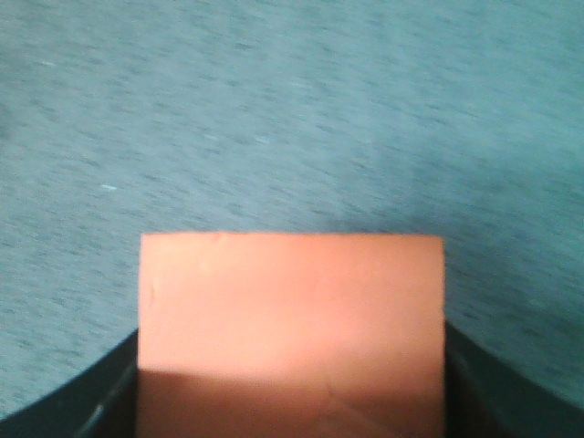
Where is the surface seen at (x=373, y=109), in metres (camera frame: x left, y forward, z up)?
(-0.045, 0.237, 0.052)

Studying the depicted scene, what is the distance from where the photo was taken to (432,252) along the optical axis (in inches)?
3.46

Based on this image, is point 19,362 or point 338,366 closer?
point 338,366

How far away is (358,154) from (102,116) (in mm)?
149

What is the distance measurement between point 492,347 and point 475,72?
136mm

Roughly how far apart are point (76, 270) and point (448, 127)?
0.208m

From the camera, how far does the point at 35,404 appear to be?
0.227 feet

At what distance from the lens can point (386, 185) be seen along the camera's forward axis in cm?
22.6

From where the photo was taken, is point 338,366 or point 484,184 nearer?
point 338,366

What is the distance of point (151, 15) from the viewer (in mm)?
275

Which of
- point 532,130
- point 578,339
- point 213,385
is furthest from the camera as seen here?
point 532,130

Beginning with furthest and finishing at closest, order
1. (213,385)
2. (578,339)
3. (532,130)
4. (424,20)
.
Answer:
1. (424,20)
2. (532,130)
3. (578,339)
4. (213,385)

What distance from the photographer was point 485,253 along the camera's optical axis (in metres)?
0.211

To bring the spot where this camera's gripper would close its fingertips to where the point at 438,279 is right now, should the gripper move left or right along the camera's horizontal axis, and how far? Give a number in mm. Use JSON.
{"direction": "right", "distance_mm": 26}

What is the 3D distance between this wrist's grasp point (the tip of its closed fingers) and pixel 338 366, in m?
0.036

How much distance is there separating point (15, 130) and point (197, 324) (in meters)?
0.247

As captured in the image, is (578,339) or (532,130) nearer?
(578,339)

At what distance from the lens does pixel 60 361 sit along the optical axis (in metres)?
0.231

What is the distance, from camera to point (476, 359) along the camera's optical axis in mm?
80

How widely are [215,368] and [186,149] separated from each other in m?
0.184

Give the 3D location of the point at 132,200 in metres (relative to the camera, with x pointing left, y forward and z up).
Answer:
(0.085, 0.247, 0.004)

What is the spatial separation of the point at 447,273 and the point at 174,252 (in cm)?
15.9

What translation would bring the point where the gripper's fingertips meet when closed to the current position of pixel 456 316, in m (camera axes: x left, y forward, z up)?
(-0.073, 0.089, -0.017)

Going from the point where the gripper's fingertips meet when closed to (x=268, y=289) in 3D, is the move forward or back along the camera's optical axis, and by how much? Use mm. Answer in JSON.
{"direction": "back", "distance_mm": 32}

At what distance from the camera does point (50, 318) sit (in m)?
0.237

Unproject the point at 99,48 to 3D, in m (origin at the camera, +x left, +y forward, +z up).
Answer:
(0.115, 0.275, 0.097)

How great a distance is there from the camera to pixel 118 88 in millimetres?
266
